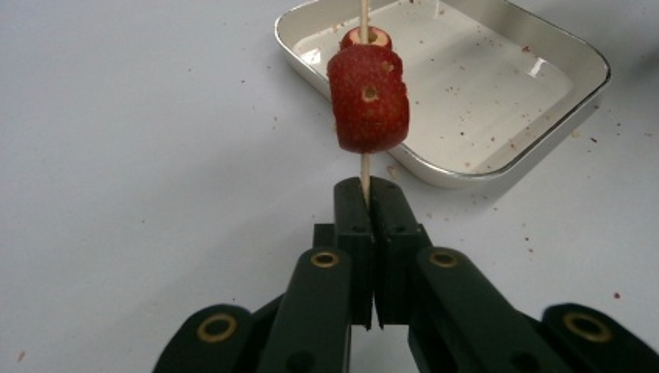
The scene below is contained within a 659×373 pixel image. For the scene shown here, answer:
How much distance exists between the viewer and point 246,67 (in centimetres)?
19.6

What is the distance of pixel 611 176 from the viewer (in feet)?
0.544

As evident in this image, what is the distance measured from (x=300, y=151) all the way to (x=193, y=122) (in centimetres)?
5.7

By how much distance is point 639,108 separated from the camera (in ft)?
0.649

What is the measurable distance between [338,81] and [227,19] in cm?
18.1

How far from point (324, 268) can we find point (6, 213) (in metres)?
0.147

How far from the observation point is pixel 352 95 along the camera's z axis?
0.077 m

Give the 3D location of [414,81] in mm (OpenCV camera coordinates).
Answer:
(48, -60, 193)

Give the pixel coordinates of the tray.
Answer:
(543, 53)

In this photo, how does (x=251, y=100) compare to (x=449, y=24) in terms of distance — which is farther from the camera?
(x=449, y=24)

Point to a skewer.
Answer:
(362, 167)

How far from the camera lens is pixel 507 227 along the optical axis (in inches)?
5.74

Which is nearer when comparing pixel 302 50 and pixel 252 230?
pixel 252 230

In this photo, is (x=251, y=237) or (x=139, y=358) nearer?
(x=139, y=358)

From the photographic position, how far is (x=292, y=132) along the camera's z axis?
169mm

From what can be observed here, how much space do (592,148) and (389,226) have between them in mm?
165

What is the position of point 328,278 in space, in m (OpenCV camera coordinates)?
(0.000, 0.017, 0.063)

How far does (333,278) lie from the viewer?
0.063 m

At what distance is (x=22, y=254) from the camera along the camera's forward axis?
127 millimetres
